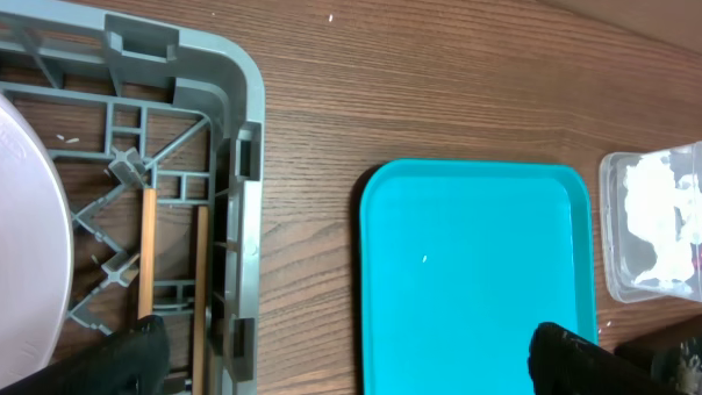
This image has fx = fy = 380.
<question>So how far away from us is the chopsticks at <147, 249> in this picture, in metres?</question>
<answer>0.220</answer>
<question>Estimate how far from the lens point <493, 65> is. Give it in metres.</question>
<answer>0.409</answer>
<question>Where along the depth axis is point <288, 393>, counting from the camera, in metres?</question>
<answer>0.286</answer>
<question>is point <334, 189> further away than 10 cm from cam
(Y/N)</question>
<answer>Y.</answer>
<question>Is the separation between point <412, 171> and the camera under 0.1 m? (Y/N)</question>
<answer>N.</answer>
